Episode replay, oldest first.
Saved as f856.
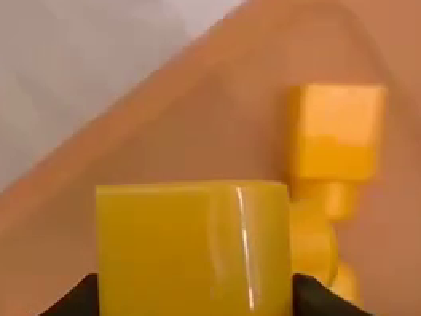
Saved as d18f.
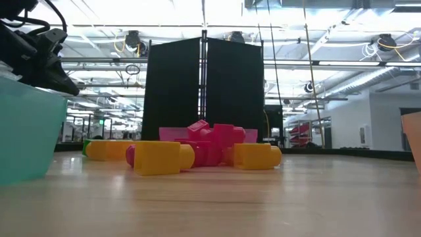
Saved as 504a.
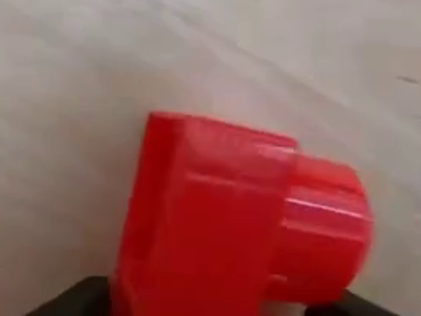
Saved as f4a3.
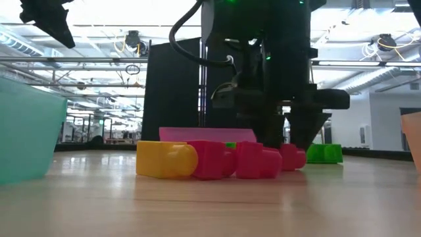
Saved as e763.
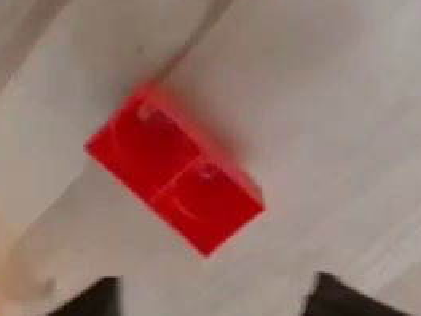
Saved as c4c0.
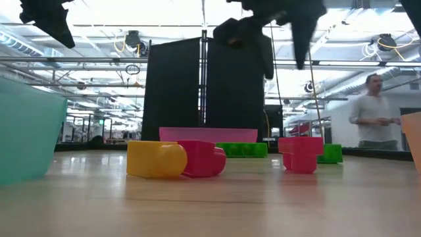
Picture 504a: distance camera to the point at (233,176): 7.4 centimetres
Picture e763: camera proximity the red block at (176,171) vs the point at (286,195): the red block at (176,171)
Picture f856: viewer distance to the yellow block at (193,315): 8.4 centimetres
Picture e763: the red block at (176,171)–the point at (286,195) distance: 6.1 centimetres
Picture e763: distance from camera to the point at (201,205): 19.6 centimetres
